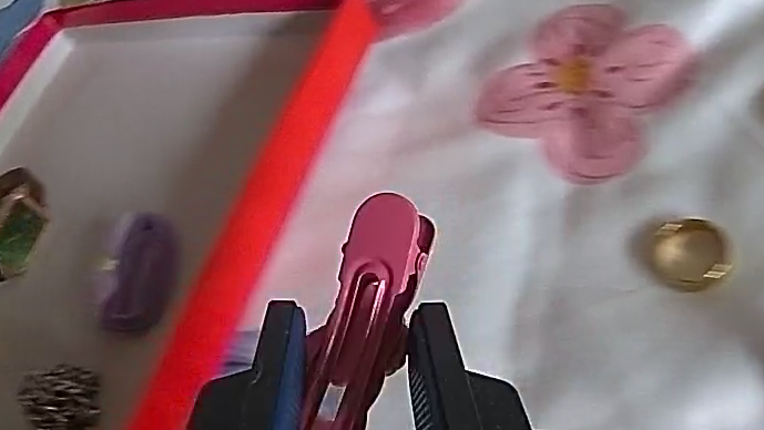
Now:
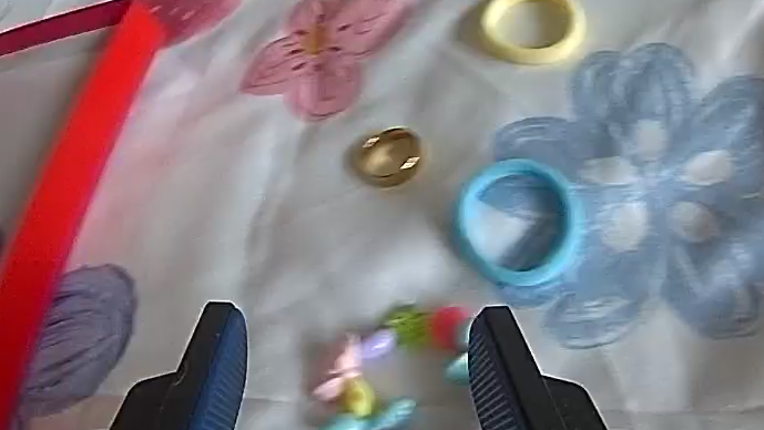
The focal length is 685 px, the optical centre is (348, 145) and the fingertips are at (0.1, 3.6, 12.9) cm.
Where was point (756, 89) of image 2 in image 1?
out of view
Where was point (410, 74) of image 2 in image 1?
[705, 149]
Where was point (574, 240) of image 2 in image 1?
out of view
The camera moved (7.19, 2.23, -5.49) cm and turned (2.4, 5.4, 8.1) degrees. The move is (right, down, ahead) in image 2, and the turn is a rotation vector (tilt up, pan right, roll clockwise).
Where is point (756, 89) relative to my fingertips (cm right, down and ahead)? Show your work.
Same point in image 1: out of view, so can't triangulate
Depth by eye ~ 19.0 cm
Right of the camera ~ 13.0 cm
Down from the camera ~ -1.8 cm
From the fingertips = (right, down, depth) - fingertips = (13.0, -1.8, 19.0) - (0.1, 3.6, 12.9) = (12.9, -5.4, 6.1) cm
Is that point where the fingertips would close? no
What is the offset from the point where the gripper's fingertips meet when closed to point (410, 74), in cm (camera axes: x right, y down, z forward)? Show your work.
Same point in image 1: (705, 149)
Lens distortion: too large to triangulate
Depth by eye ~ 26.5 cm
Right of the camera = (x - centre x) * depth / focal length = (410 - 348) * 26.5 / 685 = 2.4 cm
Down from the camera = (y - centre y) * depth / focal length = (74 - 145) * 26.5 / 685 = -2.7 cm
From the fingertips = (right, down, depth) - fingertips = (2.4, -2.7, 26.5) - (0.1, 3.6, 12.9) = (2.3, -6.3, 13.6) cm
Is that point where the fingertips would close? no
